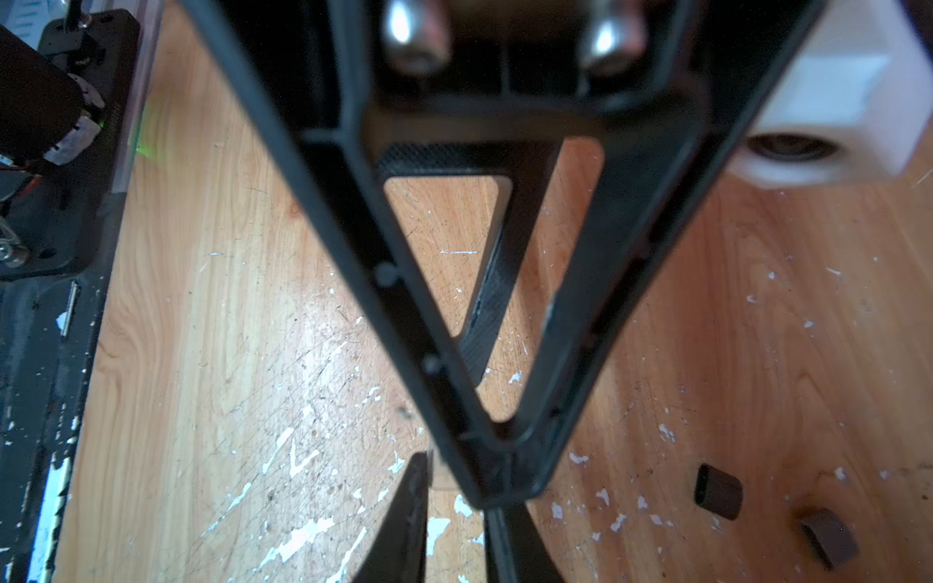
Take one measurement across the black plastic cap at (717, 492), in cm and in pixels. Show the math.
True size ≈ 1.7 cm
Endpoints: (709, 510), (726, 473)
Size in the image = √((726 − 709)² + (510 − 473)²) = 41 px
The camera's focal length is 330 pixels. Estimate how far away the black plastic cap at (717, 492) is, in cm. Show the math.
Depth = focal length × true size / size in the image = 330 × 1.7 / 41 = 13.7 cm
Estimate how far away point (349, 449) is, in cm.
16.7
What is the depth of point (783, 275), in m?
0.176
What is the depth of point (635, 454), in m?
0.158
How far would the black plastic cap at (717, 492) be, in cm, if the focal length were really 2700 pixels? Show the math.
Depth = focal length × true size / size in the image = 2700 × 1.7 / 41 = 112.0 cm
